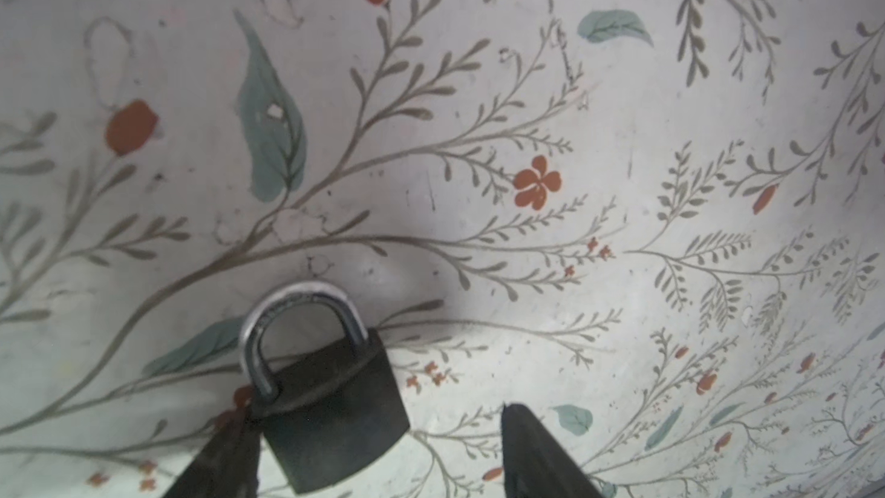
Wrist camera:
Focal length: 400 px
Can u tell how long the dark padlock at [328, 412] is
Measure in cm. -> 4.5
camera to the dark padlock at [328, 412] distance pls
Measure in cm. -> 8.9
